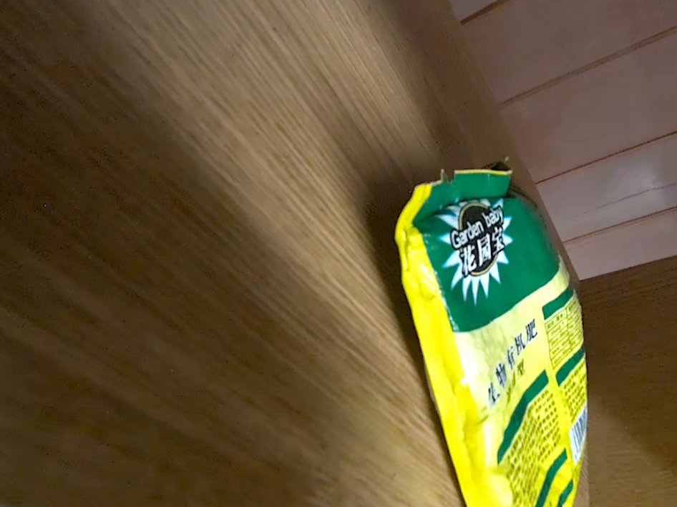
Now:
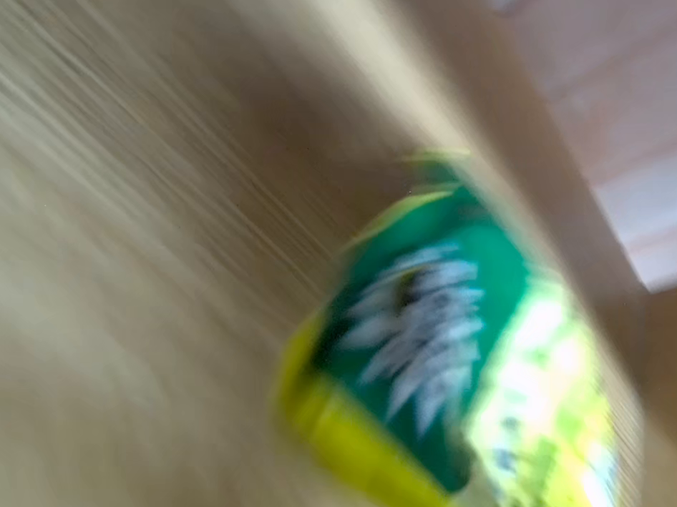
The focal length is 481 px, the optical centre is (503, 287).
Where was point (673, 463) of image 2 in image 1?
[611, 424]
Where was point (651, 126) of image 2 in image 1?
[585, 136]
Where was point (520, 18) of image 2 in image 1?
[474, 28]
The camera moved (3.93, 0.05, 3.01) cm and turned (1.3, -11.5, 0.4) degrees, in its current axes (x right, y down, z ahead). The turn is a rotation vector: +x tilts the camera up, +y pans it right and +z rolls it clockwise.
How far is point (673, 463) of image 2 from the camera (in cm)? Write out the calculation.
Same point in image 1: (611, 424)
Lens distortion: small, but non-square pixels can throw off triangulation
Depth ~ 25.8 cm
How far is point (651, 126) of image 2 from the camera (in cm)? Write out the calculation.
Same point in image 1: (585, 136)
Lens distortion: small, but non-square pixels can throw off triangulation
Depth ~ 36.7 cm
